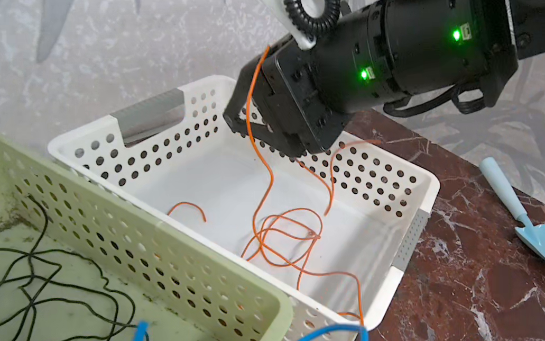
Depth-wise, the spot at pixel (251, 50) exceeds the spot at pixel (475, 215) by 0.195 metres.
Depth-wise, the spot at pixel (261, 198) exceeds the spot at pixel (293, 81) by 0.197 metres.
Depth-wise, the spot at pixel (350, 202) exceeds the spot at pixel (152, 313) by 0.114 metres.
